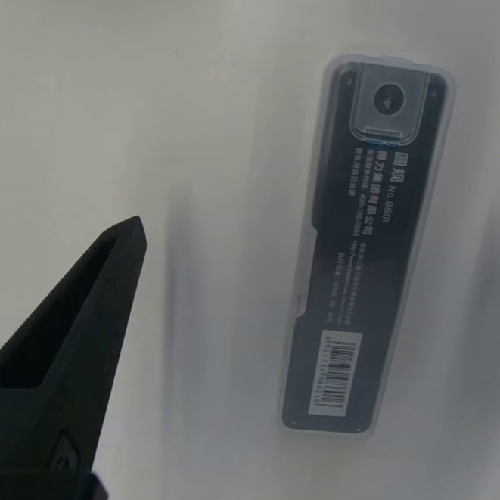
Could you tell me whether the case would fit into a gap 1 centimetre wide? no
